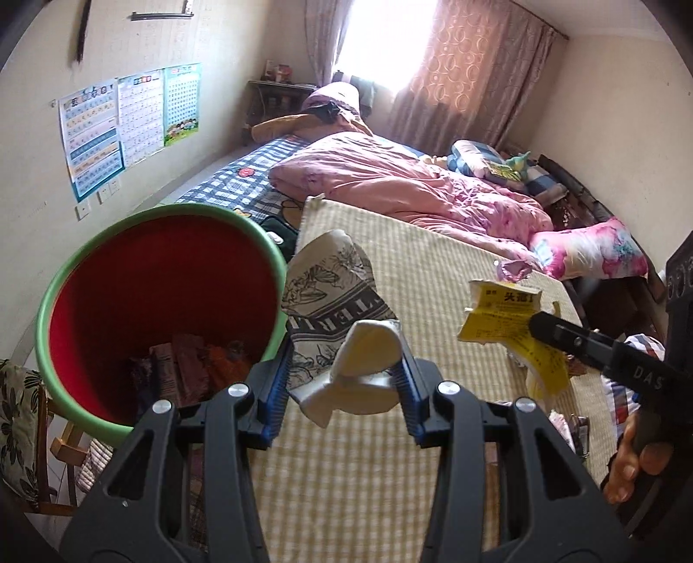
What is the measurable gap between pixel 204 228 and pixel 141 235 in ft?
0.257

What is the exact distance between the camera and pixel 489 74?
1823mm

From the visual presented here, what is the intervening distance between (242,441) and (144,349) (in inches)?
13.01

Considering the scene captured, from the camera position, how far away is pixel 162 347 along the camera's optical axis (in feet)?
0.941

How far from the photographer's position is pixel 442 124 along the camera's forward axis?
2356 millimetres

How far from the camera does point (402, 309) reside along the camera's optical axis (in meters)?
0.291

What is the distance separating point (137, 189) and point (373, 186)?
4.975 ft

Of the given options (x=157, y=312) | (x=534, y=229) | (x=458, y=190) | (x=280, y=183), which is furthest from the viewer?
(x=458, y=190)

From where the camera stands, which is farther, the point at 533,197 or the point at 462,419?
the point at 533,197

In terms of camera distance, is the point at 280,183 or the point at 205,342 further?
the point at 280,183

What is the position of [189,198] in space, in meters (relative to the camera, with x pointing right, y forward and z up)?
(-0.587, 0.857, 0.278)

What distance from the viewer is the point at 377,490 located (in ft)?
0.495

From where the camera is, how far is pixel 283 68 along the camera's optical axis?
221.2 centimetres

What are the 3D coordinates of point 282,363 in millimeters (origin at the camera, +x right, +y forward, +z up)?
(-24, 96, -35)

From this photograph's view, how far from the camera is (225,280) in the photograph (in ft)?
0.917

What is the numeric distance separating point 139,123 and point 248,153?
1.368 meters

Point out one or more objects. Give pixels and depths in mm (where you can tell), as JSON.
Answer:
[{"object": "bin", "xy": [59, 279]}, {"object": "crumpled grey-and-white printed wrapper", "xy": [328, 298], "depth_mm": 116}]

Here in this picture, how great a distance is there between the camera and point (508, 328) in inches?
6.06
